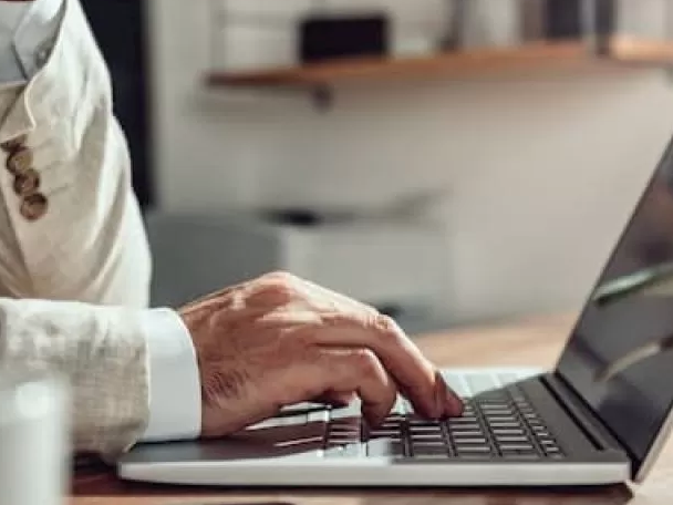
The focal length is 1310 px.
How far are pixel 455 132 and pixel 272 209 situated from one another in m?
0.36

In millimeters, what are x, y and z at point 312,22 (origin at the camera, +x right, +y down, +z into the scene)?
(-42, -399, 2298)

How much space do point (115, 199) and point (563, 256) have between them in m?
1.27

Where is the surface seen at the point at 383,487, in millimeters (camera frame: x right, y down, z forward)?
(21, 104, 587)

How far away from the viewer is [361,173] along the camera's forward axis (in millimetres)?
2397

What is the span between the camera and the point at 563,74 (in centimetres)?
216

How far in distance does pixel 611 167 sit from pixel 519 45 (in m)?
0.24

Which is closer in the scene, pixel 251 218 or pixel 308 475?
pixel 308 475

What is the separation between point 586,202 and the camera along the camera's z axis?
213cm

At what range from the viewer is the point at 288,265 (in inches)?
73.3

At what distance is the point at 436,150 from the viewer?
7.54 ft

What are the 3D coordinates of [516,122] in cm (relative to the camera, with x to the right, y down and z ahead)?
(29, -21, 221)

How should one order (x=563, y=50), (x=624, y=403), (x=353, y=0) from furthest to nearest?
(x=353, y=0)
(x=563, y=50)
(x=624, y=403)

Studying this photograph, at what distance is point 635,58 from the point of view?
1968 mm

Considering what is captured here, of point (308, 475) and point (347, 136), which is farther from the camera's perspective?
point (347, 136)

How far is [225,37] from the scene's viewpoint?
8.07 ft

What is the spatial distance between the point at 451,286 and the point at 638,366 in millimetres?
1549

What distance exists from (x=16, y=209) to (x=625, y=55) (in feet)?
4.10

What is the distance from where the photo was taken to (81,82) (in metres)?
0.91

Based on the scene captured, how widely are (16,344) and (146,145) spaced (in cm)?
171

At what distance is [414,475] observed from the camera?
586 mm

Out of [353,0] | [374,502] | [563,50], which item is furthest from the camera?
[353,0]

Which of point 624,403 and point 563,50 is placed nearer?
point 624,403
